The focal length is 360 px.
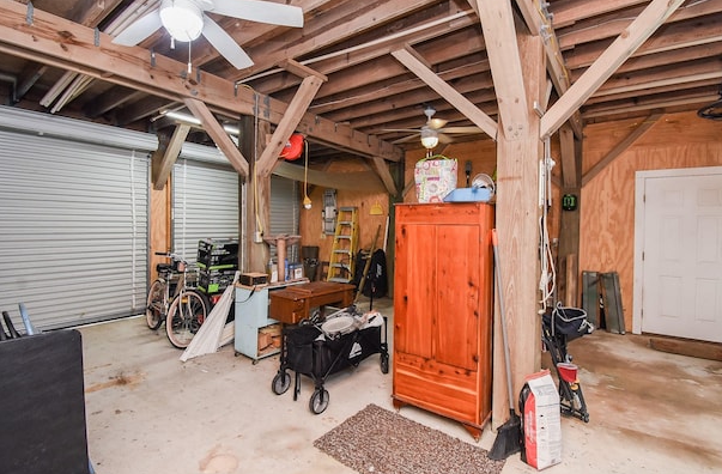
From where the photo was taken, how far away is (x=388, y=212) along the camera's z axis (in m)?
6.60

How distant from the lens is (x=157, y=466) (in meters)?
1.99

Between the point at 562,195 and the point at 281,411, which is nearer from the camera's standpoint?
the point at 281,411

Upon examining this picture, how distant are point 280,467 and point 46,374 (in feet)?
4.05

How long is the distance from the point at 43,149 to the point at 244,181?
2.58 m

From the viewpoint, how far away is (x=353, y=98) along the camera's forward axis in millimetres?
3974

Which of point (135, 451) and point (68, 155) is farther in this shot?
point (68, 155)

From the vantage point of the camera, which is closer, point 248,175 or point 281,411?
point 281,411

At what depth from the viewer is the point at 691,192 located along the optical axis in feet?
14.2

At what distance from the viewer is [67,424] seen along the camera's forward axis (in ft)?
5.41

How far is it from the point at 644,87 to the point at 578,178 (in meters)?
1.60

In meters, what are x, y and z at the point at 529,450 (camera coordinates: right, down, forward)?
(0.96, 1.22, 2.04)

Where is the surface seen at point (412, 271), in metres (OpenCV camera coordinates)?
(0.36, 0.24, 2.56)

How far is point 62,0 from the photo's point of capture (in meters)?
2.49

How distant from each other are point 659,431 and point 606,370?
3.58ft

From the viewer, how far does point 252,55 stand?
10.2ft

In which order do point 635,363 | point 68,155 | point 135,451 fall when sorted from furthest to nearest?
point 68,155
point 635,363
point 135,451

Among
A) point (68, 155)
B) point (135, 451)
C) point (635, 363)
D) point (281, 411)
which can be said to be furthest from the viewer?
point (68, 155)

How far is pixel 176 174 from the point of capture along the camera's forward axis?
5.51 metres

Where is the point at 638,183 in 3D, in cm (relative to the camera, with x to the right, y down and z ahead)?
(353, -68, 462)

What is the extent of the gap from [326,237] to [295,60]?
4.55 m

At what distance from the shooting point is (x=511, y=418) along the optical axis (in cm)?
223

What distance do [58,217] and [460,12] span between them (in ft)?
16.2
